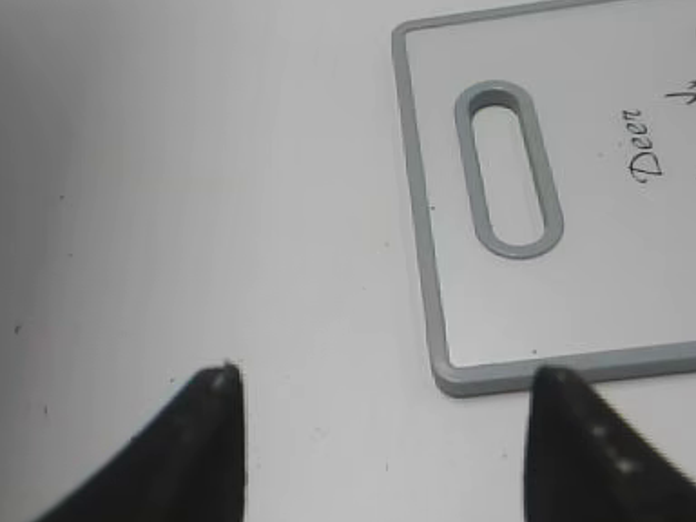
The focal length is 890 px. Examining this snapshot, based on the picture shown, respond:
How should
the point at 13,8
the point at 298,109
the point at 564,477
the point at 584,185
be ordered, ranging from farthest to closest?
the point at 13,8 > the point at 298,109 > the point at 584,185 > the point at 564,477

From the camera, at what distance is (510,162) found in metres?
0.42

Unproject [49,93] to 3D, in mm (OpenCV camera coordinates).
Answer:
(-167, -94, 499)

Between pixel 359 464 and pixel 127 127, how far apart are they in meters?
0.23

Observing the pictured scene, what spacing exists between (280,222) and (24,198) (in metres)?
0.14

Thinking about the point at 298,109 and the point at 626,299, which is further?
the point at 298,109

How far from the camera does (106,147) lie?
46.8 cm

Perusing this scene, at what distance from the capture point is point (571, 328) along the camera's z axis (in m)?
0.37

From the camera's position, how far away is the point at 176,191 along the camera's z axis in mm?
444

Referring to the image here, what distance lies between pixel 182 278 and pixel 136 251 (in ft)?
0.10

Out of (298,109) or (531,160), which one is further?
(298,109)

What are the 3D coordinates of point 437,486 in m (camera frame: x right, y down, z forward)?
(0.034, 0.084, 0.341)

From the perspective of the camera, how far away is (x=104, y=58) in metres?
0.51

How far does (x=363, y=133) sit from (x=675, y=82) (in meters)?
0.16

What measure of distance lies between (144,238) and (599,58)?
24.7cm

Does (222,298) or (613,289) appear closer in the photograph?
(613,289)

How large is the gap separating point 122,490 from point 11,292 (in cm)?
35.5

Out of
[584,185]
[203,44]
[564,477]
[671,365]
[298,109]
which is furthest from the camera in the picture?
[203,44]

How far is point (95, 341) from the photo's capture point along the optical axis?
399 mm

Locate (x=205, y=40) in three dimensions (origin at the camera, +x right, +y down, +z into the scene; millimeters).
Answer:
(-82, -127, 508)

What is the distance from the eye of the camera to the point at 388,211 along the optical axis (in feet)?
1.37

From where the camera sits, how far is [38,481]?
361mm

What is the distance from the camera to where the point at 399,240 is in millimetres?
408
